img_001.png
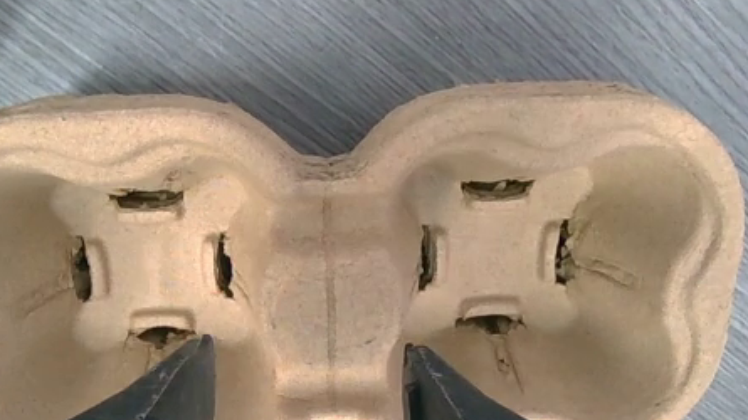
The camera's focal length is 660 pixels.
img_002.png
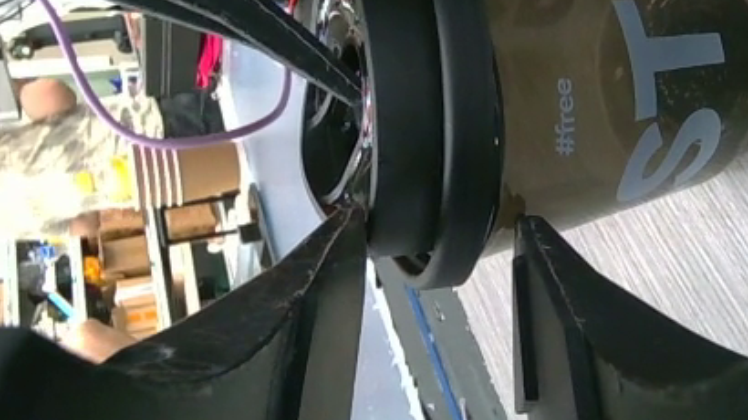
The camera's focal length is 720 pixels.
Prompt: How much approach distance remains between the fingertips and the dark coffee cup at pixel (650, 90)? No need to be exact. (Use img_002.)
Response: 0.03m.

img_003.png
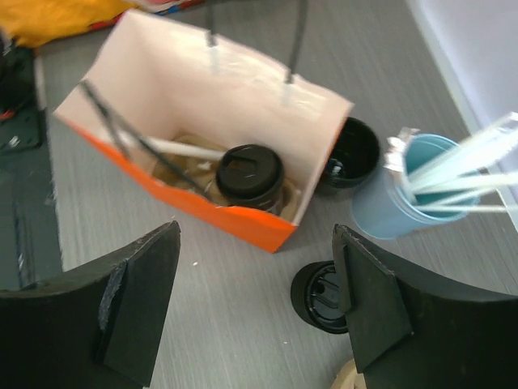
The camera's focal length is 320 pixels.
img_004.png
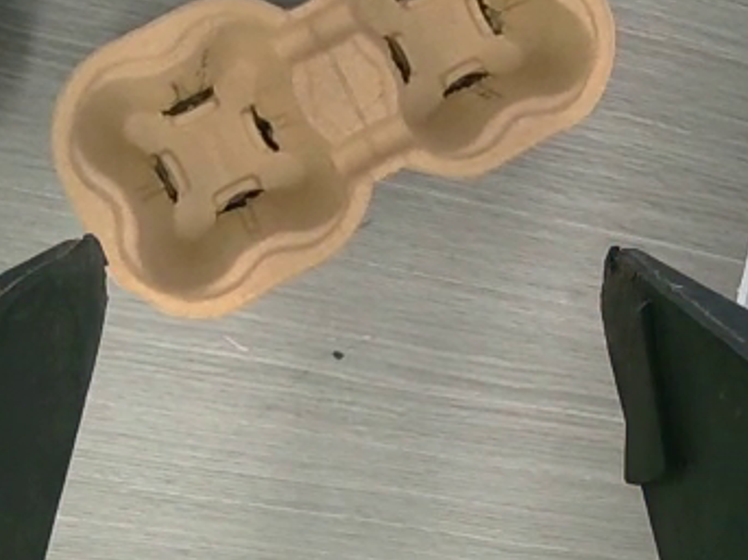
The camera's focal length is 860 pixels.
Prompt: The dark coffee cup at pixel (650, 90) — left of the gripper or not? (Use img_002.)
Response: Nope

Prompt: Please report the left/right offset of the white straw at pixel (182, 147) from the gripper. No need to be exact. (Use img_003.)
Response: 0.09m to the left, roughly.

